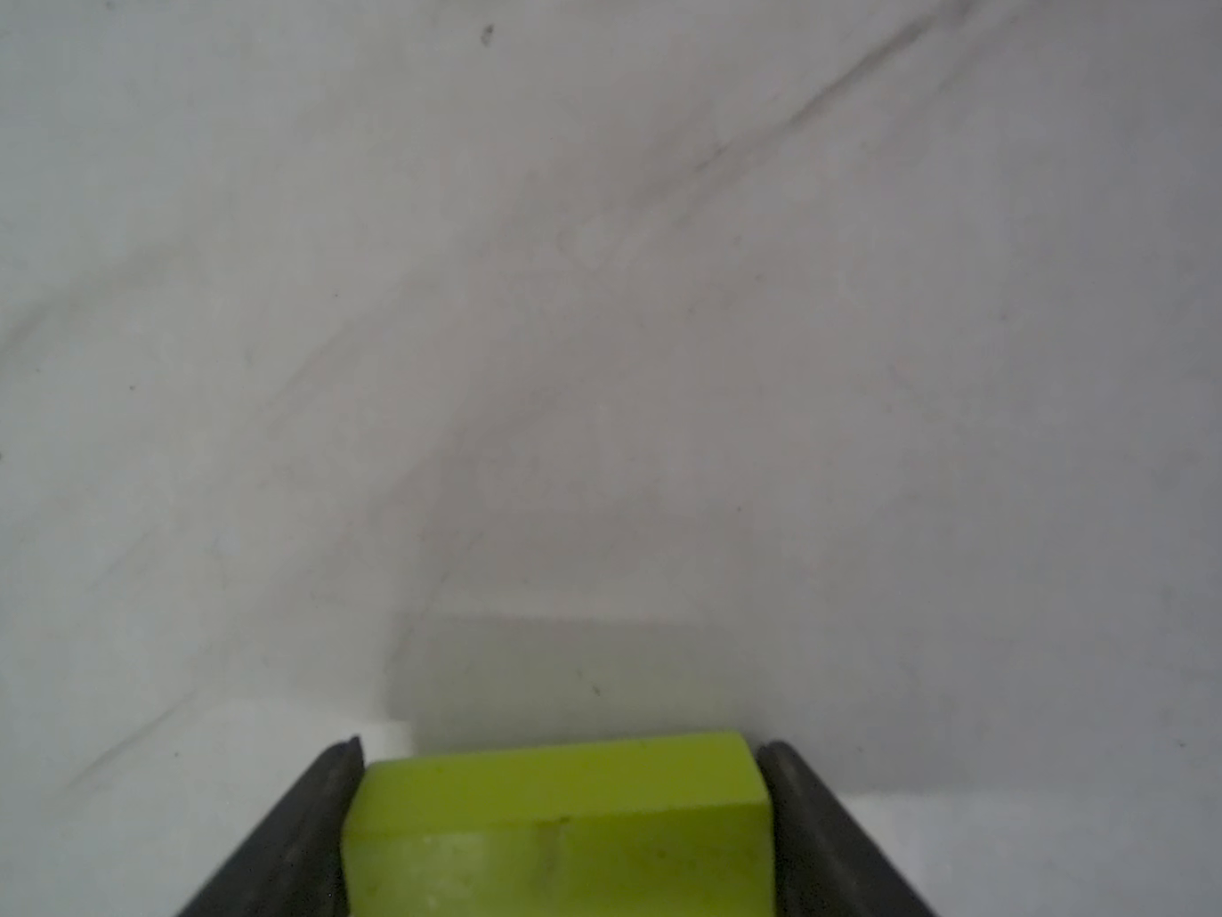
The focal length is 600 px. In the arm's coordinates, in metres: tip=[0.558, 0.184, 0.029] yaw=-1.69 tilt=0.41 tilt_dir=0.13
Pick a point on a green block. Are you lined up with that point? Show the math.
Green block: pixel (591, 855)
Going straight down, the gripper lands at: (562, 775)
Gap right in the picture ≈ 0.005 m
Gap up in the picture ≈ -0.002 m
Picture right, in the arm's axes = (cos(yaw), sin(yaw)) = (cos(-1.69), sin(-1.69)) = (-0.119, -0.993)
Picture up, in the arm's axes = (-sin(yaw), cos(yaw)) = (0.993, -0.119)
Move = gap right * picture right + gap up * picture up = 0.005 * (-0.119, -0.993) + (-0.002) * (0.993, -0.119) = (-0.003, -0.005) m
Goal = tip + move = (0.558, 0.184) + (-0.003, -0.005) = (0.555, 0.179) m
Length of the move = sqrt((-0.003)^2 + (-0.005)^2) = 0.006 m
Lined up (within 0.02 m)? 0.006 < 0.02, so yes
